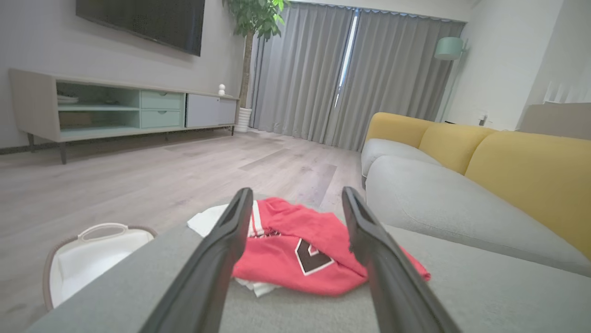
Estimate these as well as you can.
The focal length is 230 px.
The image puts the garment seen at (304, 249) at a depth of 28.4 cm.
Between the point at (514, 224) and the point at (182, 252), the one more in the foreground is the point at (182, 252).
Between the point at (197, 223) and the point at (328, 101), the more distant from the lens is the point at (328, 101).
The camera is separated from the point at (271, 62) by 366.9 cm.
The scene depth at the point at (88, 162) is 138.2 cm.
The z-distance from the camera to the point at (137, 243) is 69.7 cm.
